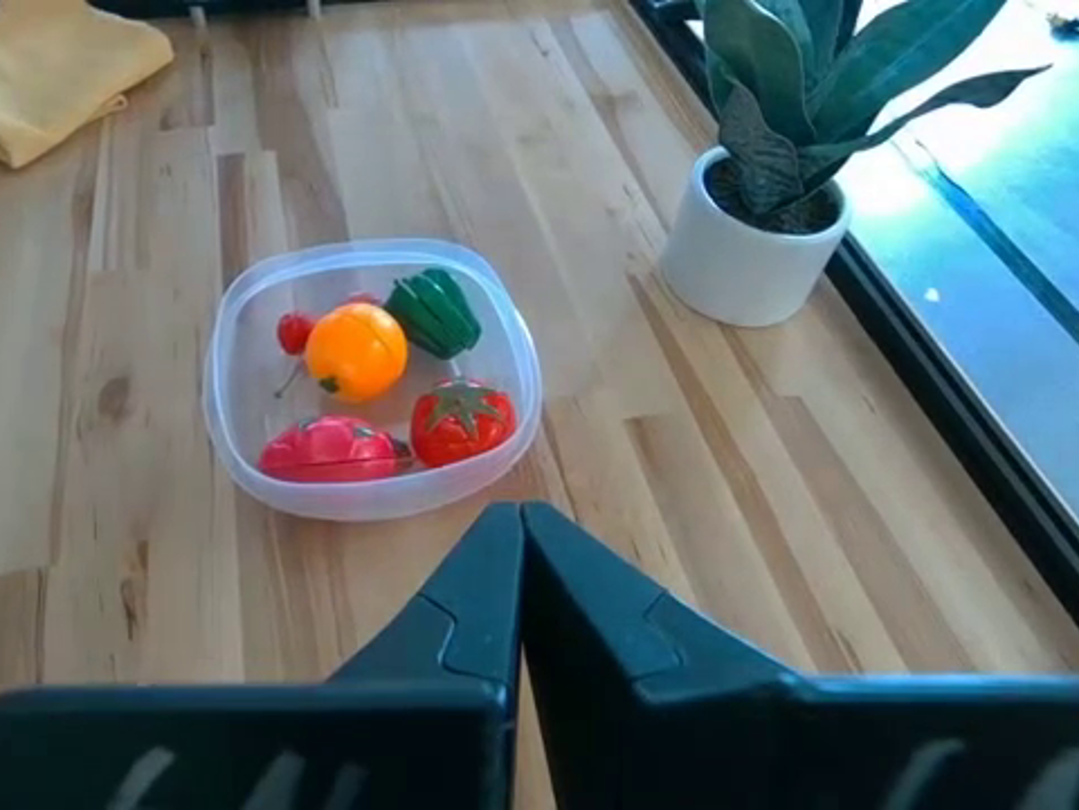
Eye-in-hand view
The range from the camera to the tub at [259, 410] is 429 millimetres.
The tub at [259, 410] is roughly 194 millimetres across.
